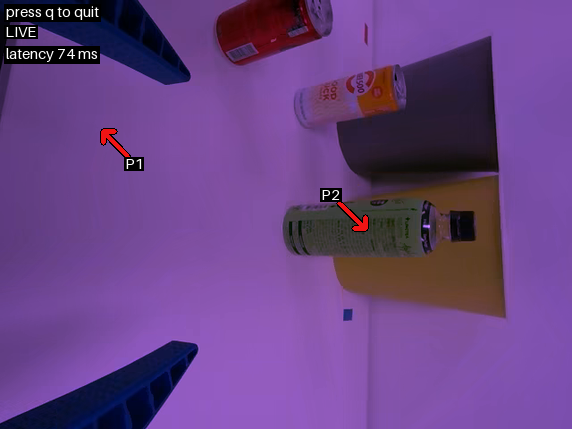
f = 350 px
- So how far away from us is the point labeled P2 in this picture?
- 37.0 cm
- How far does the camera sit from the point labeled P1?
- 24.3 cm
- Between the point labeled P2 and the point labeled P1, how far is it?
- 25.7 cm
